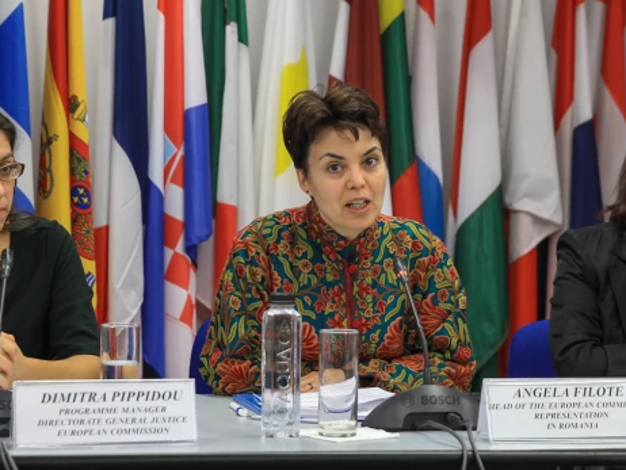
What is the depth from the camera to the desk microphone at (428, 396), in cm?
197.9
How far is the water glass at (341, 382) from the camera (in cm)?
188.4
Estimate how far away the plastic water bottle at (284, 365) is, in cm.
194.8
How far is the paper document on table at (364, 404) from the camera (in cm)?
212.5
